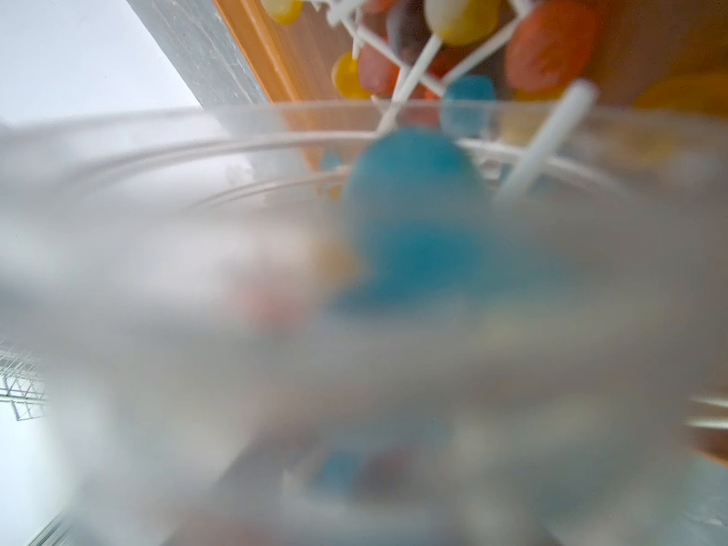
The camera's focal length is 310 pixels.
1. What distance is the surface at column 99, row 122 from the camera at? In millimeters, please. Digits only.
340
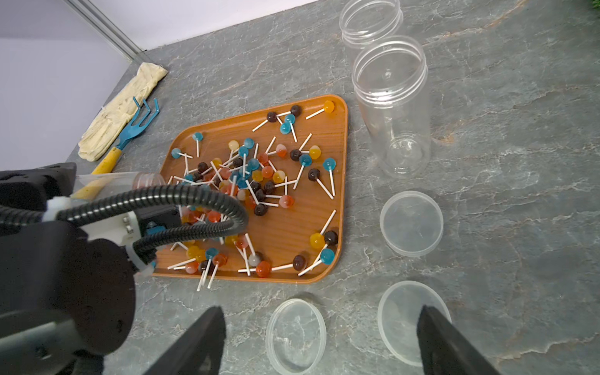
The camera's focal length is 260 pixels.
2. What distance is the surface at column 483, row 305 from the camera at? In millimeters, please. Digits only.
191
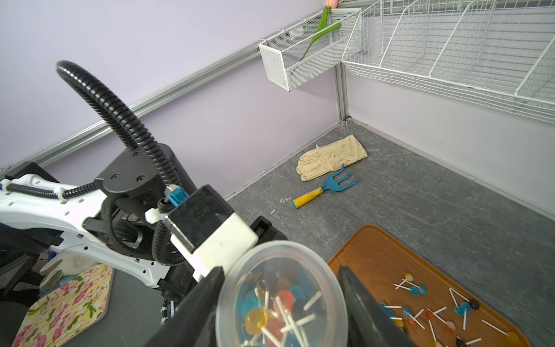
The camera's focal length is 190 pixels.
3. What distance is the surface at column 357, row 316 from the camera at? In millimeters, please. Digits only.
75
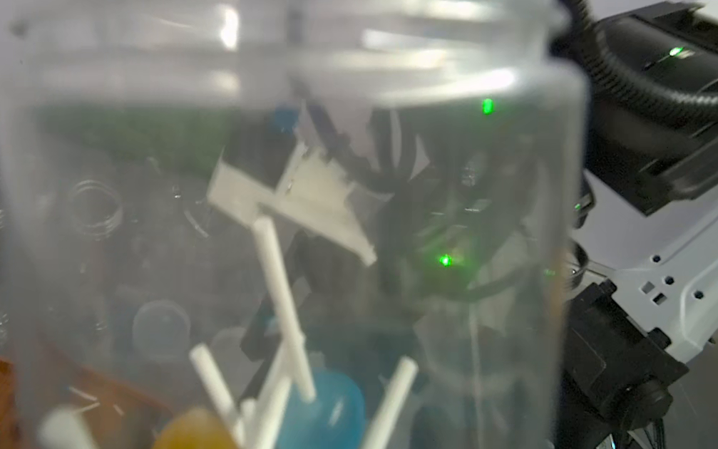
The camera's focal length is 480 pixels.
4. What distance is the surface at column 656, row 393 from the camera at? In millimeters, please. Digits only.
408
